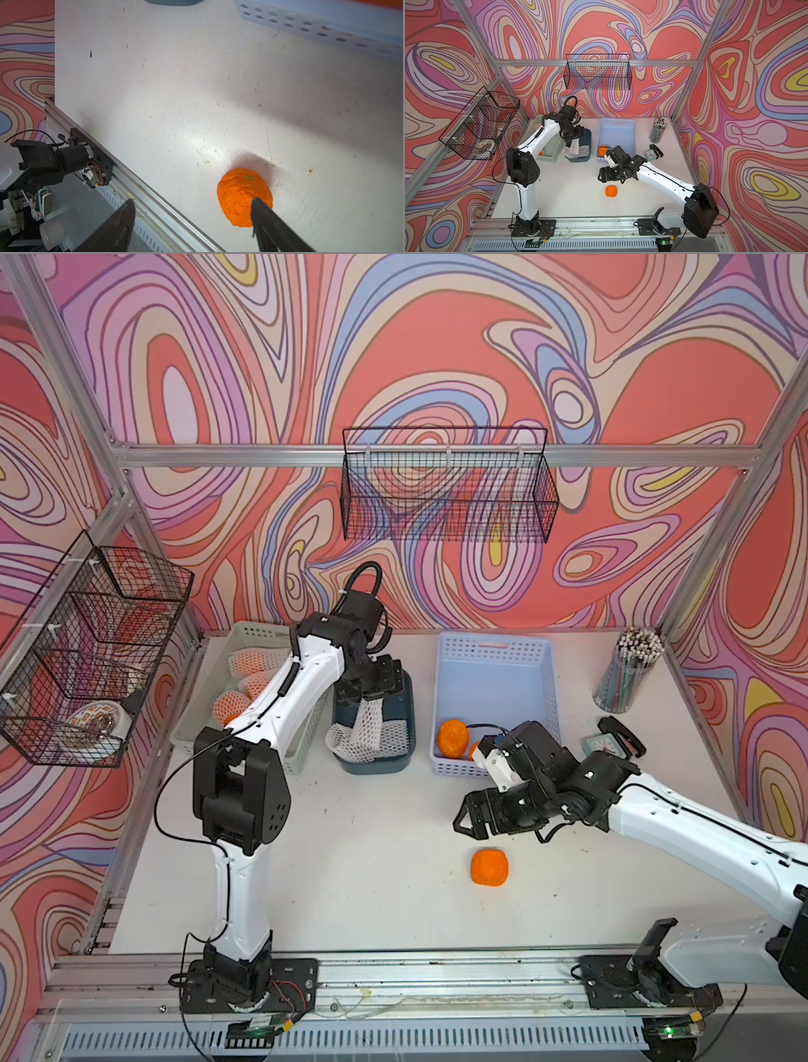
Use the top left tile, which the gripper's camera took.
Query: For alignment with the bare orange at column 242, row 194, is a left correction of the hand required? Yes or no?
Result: No
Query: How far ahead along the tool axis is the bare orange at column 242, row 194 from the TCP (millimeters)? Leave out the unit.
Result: 48
